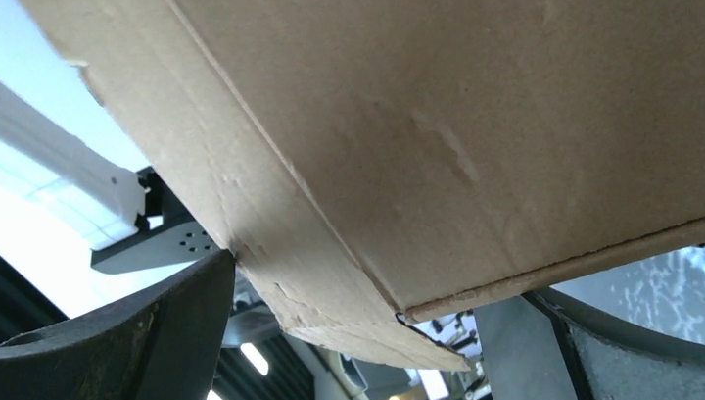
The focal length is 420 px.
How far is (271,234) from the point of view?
0.12 meters

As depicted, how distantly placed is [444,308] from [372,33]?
70 millimetres

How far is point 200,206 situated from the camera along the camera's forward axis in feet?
0.45

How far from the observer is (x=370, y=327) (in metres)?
0.13

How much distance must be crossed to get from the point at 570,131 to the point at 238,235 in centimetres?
10.0

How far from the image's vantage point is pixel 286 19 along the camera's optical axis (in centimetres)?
8.3

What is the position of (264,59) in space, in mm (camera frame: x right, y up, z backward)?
(-18, 29, -88)

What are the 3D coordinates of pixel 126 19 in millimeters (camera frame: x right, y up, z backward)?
(-51, 41, -95)

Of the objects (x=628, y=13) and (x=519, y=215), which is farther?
(x=519, y=215)

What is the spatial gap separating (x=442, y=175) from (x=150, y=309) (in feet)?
0.22

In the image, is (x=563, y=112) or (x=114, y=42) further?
(x=114, y=42)

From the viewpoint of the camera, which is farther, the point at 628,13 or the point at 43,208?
the point at 43,208

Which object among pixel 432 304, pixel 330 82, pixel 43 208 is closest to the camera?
pixel 330 82

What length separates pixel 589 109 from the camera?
73 mm

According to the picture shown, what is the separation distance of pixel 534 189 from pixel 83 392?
0.282 ft

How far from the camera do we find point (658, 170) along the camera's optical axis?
0.07m

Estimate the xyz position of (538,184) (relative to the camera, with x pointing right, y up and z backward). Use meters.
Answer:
(0.037, 0.003, -0.083)

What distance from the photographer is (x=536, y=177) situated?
82 millimetres

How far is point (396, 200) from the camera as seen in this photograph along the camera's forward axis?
9.5cm

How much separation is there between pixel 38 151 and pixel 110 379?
1.019ft

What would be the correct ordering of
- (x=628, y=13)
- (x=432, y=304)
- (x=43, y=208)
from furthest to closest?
(x=43, y=208) > (x=432, y=304) > (x=628, y=13)

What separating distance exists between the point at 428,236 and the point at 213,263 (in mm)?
65

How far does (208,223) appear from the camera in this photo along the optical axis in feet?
0.47
